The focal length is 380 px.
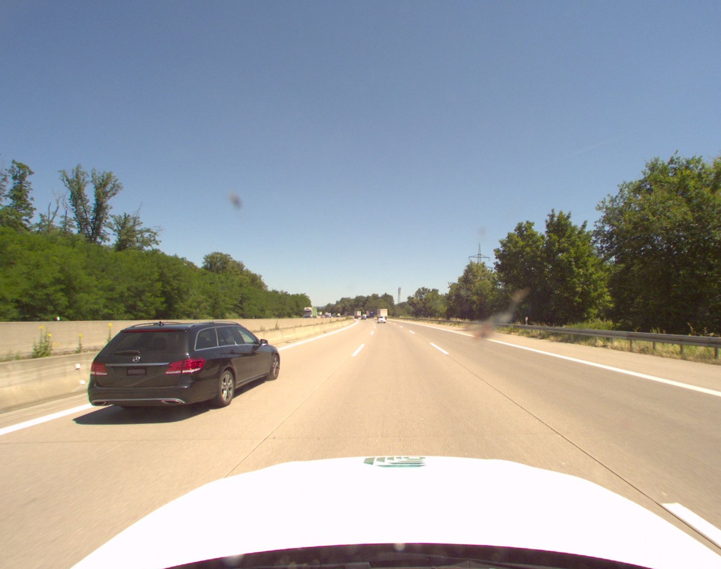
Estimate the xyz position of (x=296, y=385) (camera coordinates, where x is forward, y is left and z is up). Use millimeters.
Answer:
(8641, 1411, -2285)

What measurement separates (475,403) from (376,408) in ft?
5.75

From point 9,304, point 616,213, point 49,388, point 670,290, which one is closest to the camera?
point 49,388

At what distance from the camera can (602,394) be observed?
657cm

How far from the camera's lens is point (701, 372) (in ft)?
28.0

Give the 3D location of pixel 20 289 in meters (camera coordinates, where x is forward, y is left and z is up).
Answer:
(33.03, 27.19, -0.56)

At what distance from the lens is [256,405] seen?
6820mm

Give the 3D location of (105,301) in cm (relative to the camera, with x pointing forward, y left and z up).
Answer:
(4183, 2628, -194)

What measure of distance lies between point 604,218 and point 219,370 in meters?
22.4

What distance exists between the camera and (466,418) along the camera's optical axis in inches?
209

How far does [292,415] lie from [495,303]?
4371 centimetres

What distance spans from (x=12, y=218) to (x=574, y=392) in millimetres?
85873

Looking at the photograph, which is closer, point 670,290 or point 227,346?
point 227,346

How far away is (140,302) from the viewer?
4707cm

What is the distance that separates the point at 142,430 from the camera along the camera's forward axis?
4.56 metres

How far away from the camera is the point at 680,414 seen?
510 cm

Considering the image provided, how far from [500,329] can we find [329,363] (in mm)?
22276

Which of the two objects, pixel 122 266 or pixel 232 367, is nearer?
pixel 232 367

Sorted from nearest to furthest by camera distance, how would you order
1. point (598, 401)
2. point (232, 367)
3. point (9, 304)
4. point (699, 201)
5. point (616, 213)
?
point (598, 401) < point (232, 367) < point (699, 201) < point (616, 213) < point (9, 304)

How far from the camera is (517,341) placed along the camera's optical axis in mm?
20298

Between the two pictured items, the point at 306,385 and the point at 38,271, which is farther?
the point at 38,271

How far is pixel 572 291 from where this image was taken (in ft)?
101

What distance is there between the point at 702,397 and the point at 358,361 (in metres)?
8.97
